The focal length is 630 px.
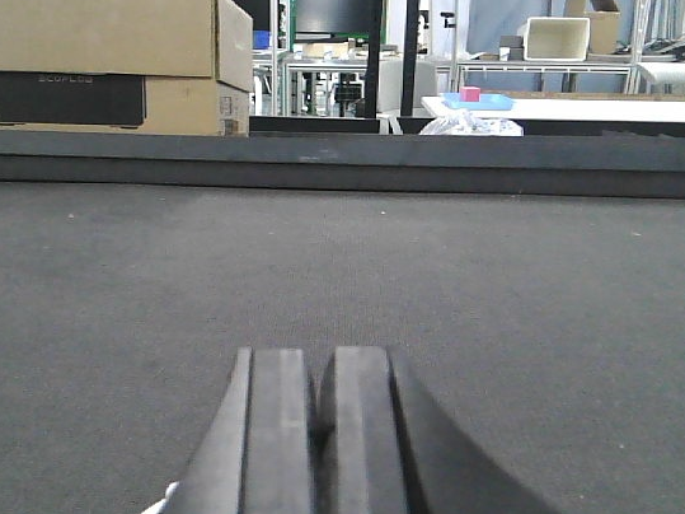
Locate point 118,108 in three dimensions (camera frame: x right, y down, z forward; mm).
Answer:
(-334, -221, 921)

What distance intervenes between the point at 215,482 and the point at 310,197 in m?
0.803

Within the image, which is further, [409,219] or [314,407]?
[409,219]

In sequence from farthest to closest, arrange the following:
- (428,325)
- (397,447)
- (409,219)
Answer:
(409,219) → (428,325) → (397,447)

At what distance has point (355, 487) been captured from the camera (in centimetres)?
8.1

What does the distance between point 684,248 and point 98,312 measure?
0.608 meters

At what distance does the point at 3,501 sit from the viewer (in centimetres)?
32.1

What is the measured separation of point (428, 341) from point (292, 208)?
1.254 feet

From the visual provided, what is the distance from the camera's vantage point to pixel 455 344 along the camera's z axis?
19.29 inches

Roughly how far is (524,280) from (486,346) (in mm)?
145

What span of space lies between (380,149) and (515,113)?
129.5cm

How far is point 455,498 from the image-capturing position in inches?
2.96

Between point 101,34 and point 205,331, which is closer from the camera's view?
point 205,331

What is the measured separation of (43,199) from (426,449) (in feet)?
2.888

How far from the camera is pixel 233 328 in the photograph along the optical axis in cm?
50.4

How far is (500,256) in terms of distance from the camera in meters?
0.671

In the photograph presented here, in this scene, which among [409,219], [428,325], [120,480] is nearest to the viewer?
[120,480]

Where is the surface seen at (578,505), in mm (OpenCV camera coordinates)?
(120, 126, 337)

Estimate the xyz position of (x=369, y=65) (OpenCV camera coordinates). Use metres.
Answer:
(0.076, -0.552, 1.797)

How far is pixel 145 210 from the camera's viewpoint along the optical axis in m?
0.805

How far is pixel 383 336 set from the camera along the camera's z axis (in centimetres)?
49.8

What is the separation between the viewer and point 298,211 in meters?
0.810

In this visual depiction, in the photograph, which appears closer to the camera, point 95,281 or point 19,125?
point 95,281
